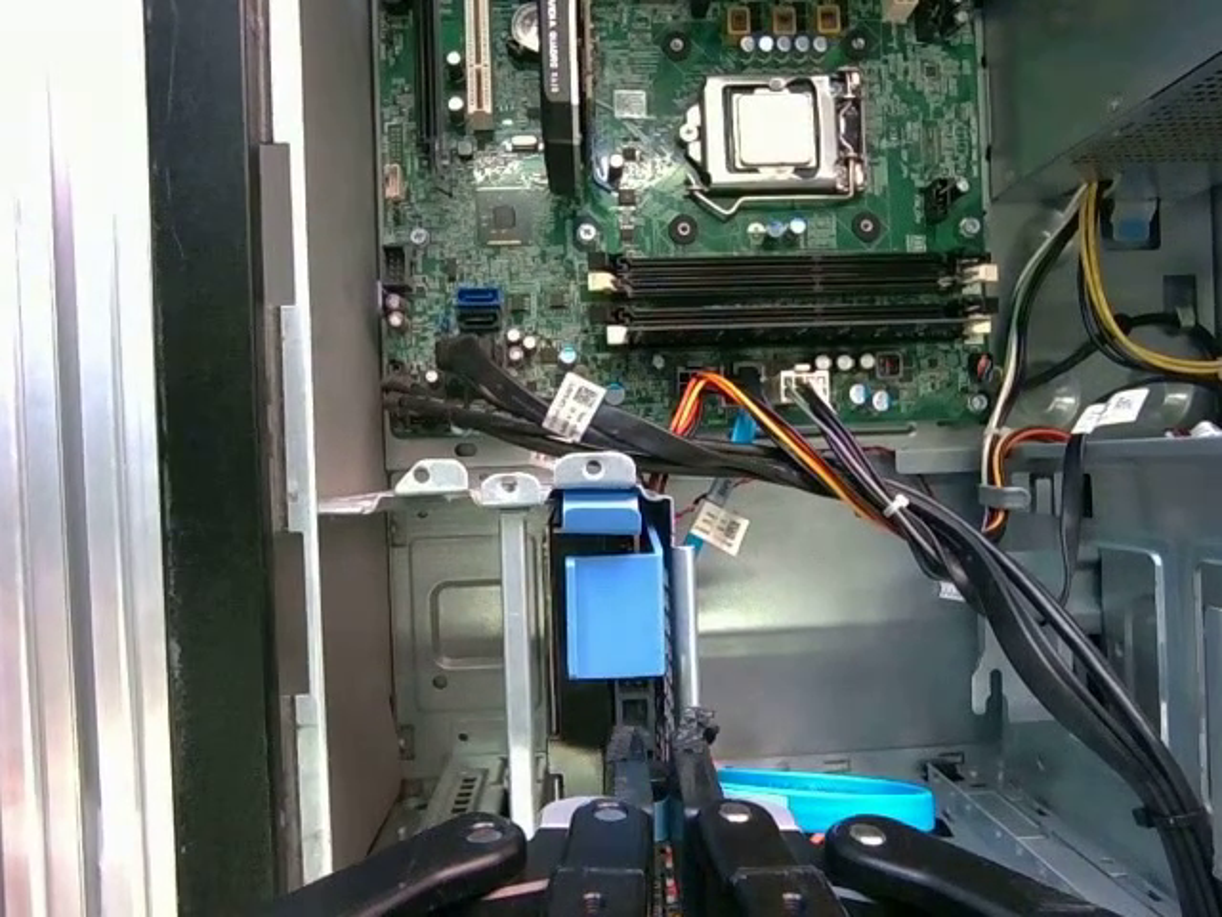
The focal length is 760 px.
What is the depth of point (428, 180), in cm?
29.7
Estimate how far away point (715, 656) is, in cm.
32.1
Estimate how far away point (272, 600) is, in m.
0.143
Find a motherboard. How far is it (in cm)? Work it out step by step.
Location: (642, 191)
Opposite edges: (382, 213), (982, 213)
Apparent size = 982 - 382 = 600 px
Physical size ~ 24.3 cm
Distance = focal length * physical size / apparent size = 760 * 24.3 / 600 = 30.8 cm
